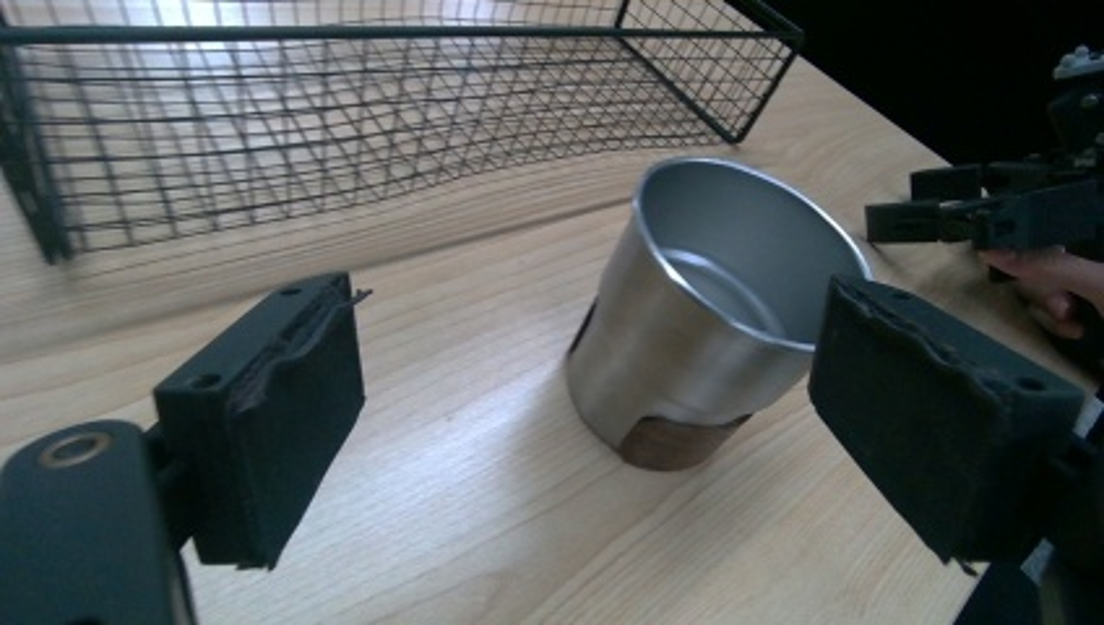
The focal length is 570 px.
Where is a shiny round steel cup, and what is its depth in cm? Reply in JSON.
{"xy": [709, 305], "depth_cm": 14.0}
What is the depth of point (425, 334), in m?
0.21
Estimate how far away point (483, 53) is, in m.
0.37
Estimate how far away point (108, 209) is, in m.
0.21
